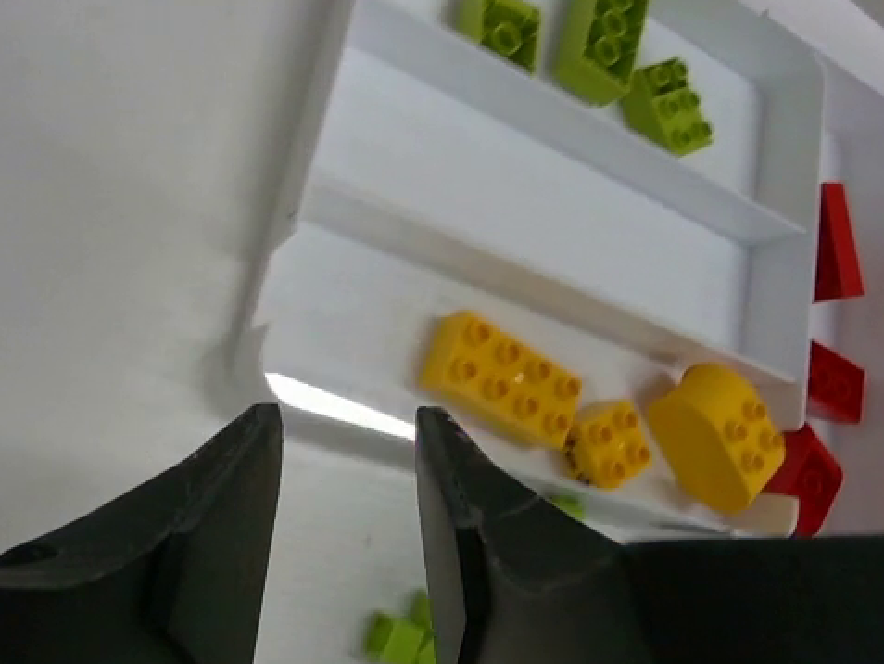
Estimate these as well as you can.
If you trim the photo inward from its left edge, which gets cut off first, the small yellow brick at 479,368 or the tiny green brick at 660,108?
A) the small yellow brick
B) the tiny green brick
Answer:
A
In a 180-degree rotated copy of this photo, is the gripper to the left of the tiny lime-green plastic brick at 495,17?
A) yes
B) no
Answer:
B
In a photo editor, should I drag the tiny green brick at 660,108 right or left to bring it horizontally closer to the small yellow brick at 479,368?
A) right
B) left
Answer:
B
